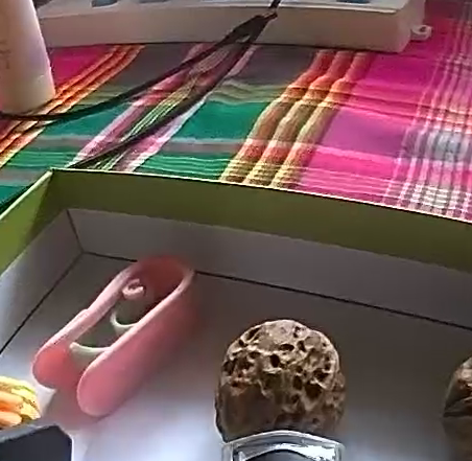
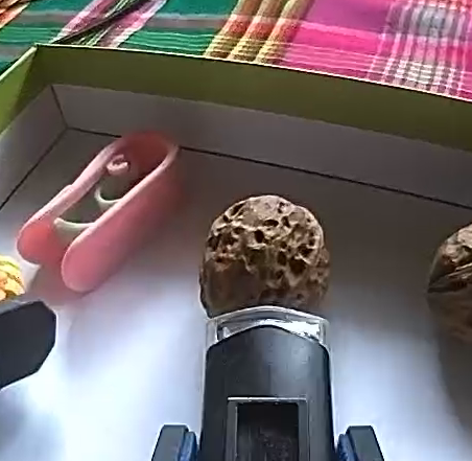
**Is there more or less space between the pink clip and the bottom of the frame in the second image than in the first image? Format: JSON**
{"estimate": "more"}

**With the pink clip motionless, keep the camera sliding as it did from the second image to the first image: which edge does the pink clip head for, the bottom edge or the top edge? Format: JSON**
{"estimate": "the bottom edge"}

